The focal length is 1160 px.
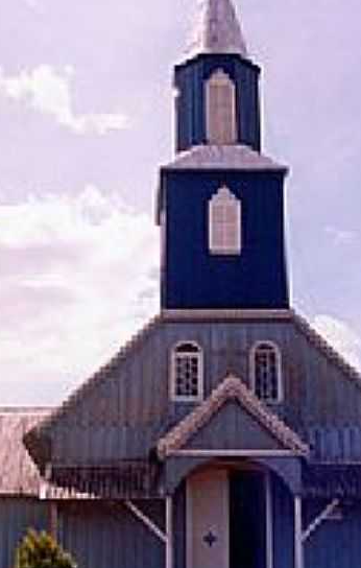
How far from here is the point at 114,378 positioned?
2195 centimetres

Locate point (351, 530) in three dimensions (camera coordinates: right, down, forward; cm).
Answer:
(314, 453, 2139)

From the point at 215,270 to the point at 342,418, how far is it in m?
3.81

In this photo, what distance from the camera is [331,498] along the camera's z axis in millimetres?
20501

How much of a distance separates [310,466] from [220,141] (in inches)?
281

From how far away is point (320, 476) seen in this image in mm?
20828

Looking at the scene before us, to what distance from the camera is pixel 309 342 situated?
2234 centimetres

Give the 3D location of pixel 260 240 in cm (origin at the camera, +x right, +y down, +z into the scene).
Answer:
(159, -86, 2319)

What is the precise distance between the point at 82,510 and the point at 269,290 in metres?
5.52

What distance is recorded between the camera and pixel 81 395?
21.6 meters

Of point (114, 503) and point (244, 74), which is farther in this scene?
point (244, 74)

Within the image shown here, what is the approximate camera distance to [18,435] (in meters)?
25.3

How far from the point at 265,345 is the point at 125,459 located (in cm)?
348

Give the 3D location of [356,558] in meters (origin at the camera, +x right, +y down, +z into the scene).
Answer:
(3.21, 5.01, 21.29)

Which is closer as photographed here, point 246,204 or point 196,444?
point 196,444

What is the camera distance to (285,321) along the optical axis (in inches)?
883

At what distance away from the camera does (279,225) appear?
23.4 m

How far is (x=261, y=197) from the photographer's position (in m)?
23.5

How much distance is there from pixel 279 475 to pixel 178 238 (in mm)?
5750

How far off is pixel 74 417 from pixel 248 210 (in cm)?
548
